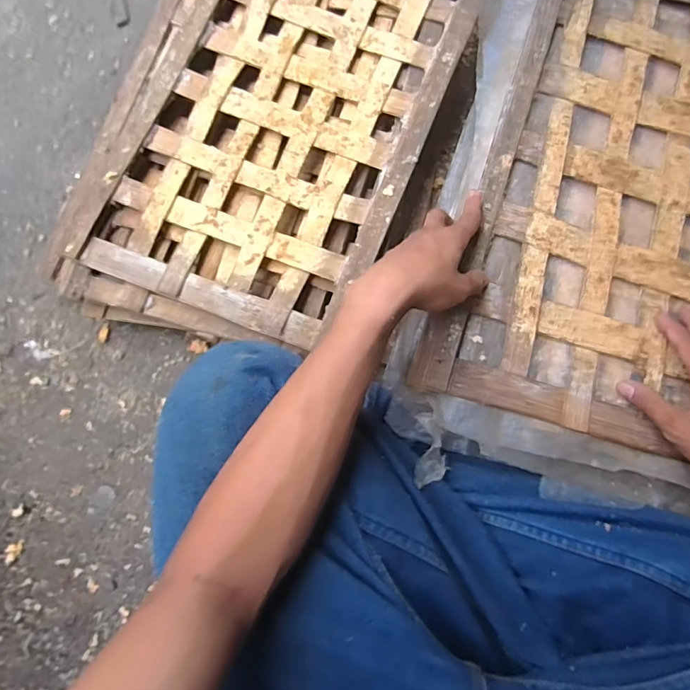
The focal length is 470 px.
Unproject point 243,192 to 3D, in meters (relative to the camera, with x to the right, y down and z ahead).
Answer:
(-0.120, -0.183, 0.542)

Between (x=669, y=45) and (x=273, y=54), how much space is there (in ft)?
1.490

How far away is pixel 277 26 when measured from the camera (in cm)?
55.2

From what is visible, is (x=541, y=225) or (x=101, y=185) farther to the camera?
(x=101, y=185)

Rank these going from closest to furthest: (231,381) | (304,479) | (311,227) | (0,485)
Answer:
(304,479), (231,381), (311,227), (0,485)

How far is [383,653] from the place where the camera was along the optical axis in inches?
14.52

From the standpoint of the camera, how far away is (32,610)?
0.548m

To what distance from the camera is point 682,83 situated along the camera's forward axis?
476 mm

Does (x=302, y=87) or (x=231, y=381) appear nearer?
(x=231, y=381)

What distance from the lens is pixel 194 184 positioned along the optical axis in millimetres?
545

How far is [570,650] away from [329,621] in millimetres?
225

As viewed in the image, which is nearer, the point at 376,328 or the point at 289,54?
the point at 376,328

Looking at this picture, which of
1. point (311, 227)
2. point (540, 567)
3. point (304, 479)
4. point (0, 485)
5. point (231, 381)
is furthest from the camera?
point (0, 485)

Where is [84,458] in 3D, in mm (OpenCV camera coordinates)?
(-299, 124, 571)

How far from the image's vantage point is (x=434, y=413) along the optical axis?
1.458ft

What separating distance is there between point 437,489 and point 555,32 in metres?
0.505

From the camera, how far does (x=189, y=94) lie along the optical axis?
543 mm

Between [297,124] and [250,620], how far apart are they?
48.0 centimetres

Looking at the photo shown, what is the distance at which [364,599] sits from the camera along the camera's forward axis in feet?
1.229

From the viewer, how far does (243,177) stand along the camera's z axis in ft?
1.724

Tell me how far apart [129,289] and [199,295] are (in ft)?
0.273

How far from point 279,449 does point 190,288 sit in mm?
258

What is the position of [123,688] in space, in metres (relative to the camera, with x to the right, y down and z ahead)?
(-0.106, 0.162, 0.250)
